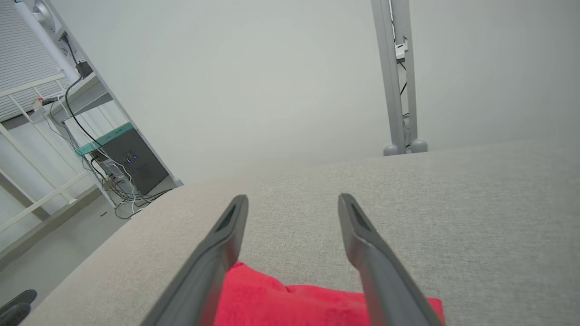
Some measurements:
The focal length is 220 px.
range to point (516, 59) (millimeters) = 440
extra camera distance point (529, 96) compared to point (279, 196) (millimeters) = 90
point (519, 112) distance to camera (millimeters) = 491
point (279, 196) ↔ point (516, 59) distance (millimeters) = 570
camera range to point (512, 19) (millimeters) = 408
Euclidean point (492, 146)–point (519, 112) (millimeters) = 307
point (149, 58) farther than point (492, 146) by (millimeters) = 400
